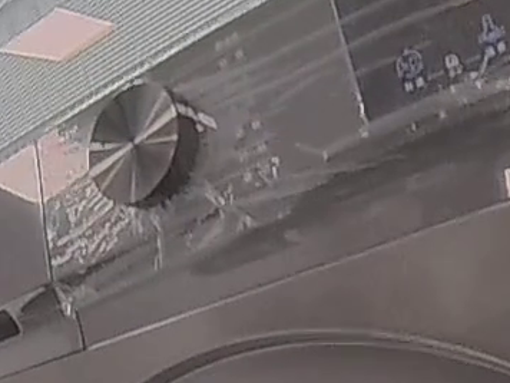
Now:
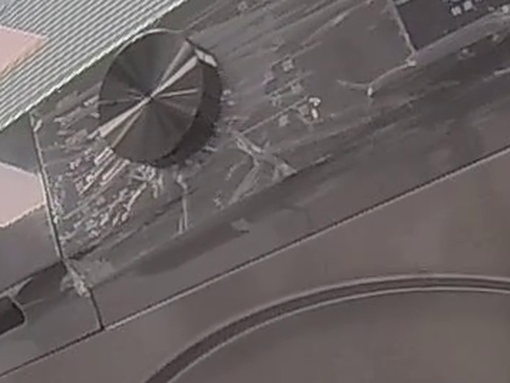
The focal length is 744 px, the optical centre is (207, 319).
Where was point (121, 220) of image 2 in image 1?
[104, 251]
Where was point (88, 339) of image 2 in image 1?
[72, 356]
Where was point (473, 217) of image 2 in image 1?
[414, 283]
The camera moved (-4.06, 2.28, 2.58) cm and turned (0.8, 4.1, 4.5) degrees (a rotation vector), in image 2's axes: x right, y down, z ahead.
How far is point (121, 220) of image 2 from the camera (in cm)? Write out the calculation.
Same point in image 1: (104, 251)
Lens distortion: small
Without the rotation = (104, 251) rotated by (-0.8, -4.1, -4.5) degrees = (45, 271)
Parallax in x = 45 - 121 = -76 px
Pixels from centre = 45 - 207 = -162 px
Depth = (focal length * move right - pixels from centre * move ahead) / parallax = (744 * (-4.06) - (-162) * 2.58) / (-76) = (-3020.64 - (-417.96)) / (-76) = -2602.68 / (-76) = 34.2 cm
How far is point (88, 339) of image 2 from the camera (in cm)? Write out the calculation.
Same point in image 1: (72, 356)
Lens distortion: small
Without the rotation = (72, 356) rotated by (-0.8, -4.1, -4.5) degrees = (20, 380)
Parallax in x = 20 - 88 = -68 px
Pixels from centre = 20 - 207 = -187 px
Depth = (focal length * move right - pixels from centre * move ahead) / parallax = (744 * (-4.06) - (-187) * 2.58) / (-68) = (-3020.64 - (-482.46)) / (-68) = -2538.18 / (-68) = 37.3 cm
